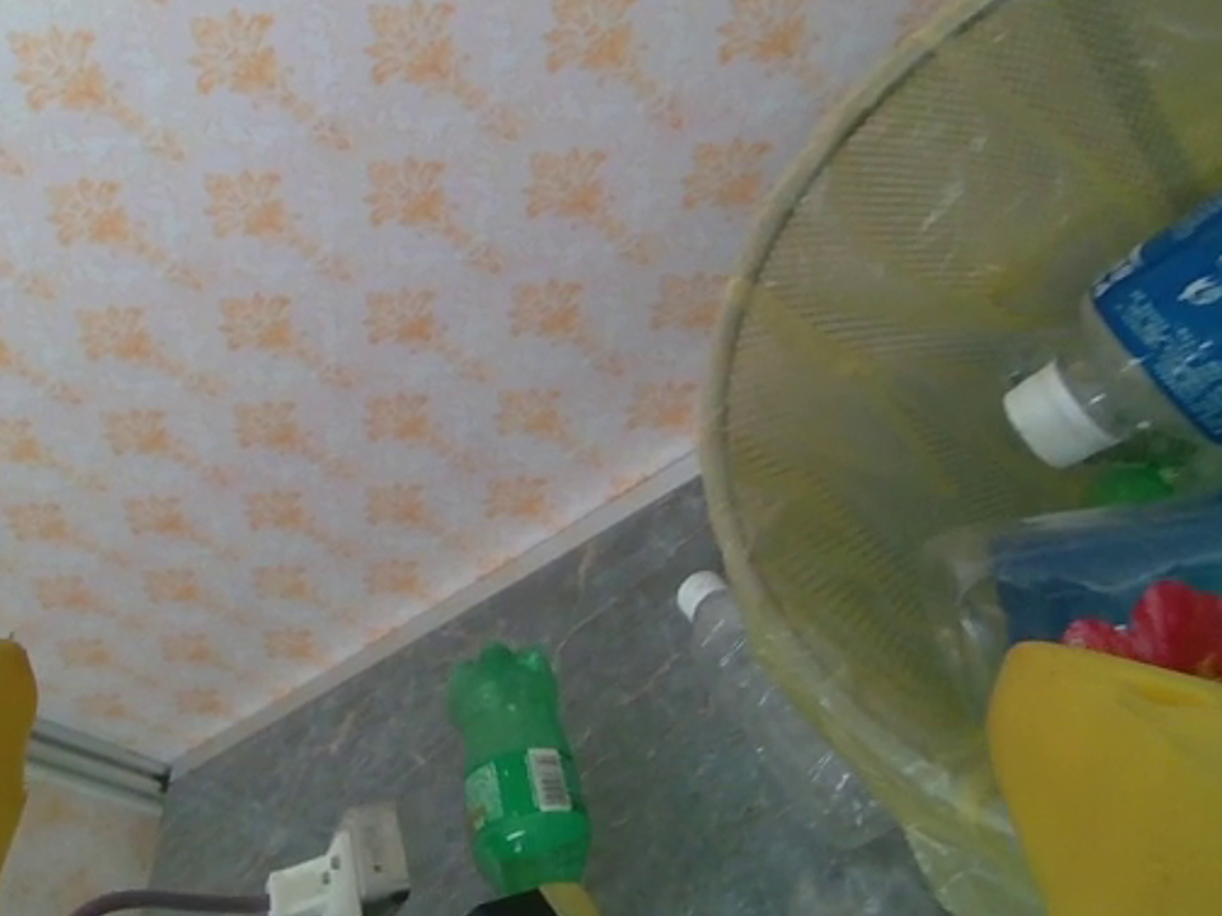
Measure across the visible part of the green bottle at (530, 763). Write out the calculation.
Actual span ~ 5.7 cm
Edge pixels: (466, 775), (571, 757)
Span in pixels = sqrt((571 - 466)**2 + (775 - 757)**2) = 107 px
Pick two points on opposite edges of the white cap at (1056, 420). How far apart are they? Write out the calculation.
Actual span ~ 3.0 cm
Edge pixels: (1023, 380), (1086, 457)
Span in pixels = sqrt((1086 - 1023)**2 + (457 - 380)**2) = 99 px
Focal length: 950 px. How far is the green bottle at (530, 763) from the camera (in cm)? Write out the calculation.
Depth = focal length * actual span / span in pixels = 950 * 5.7 / 107 = 50.6 cm
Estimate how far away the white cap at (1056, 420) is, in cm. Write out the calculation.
Depth = focal length * actual span / span in pixels = 950 * 3.0 / 99 = 28.8 cm
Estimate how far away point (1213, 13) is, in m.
0.279
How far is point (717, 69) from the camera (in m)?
0.516
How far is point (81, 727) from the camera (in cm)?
94.8
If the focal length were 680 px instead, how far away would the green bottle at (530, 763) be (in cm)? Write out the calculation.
Depth = focal length * actual span / span in pixels = 680 * 5.7 / 107 = 36.2 cm
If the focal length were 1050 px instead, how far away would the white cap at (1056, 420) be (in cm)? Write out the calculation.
Depth = focal length * actual span / span in pixels = 1050 * 3.0 / 99 = 31.8 cm
